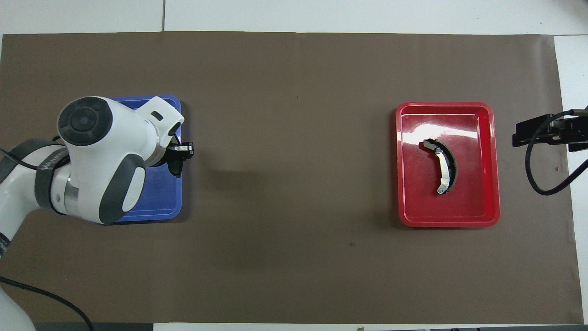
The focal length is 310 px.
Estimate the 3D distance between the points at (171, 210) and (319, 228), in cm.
39.4
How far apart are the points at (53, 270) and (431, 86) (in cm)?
113.3
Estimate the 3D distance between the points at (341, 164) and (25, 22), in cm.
100.4
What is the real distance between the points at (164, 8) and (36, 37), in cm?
38.0
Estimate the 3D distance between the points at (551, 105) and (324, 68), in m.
0.640
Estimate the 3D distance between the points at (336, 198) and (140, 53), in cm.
68.6
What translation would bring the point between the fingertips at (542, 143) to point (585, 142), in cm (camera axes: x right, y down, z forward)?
-1.5, 0.6, -9.3
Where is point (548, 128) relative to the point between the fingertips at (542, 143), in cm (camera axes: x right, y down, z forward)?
-6.9, -1.3, -9.6
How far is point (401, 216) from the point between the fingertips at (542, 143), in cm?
37.2
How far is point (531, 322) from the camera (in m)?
0.810
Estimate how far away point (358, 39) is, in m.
0.896
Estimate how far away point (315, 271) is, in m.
0.824
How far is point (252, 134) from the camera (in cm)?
87.2
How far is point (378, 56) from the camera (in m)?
0.893
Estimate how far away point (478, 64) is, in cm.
88.6
